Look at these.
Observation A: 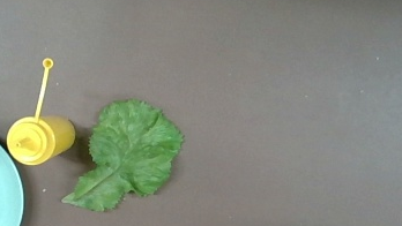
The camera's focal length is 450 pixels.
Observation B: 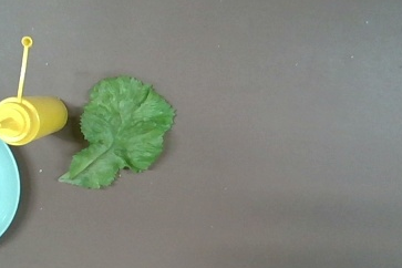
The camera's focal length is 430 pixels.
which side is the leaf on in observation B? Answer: left
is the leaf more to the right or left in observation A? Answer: left
